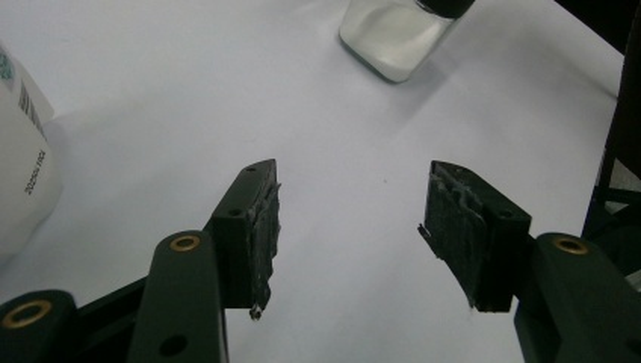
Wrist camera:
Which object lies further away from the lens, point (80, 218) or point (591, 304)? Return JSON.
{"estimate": "point (80, 218)"}
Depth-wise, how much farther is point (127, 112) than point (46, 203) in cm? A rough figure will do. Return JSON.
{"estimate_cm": 4}
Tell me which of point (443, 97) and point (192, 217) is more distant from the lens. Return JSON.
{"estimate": "point (443, 97)"}
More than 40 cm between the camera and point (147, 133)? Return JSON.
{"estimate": false}
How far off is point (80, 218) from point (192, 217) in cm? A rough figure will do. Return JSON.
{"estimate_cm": 5}
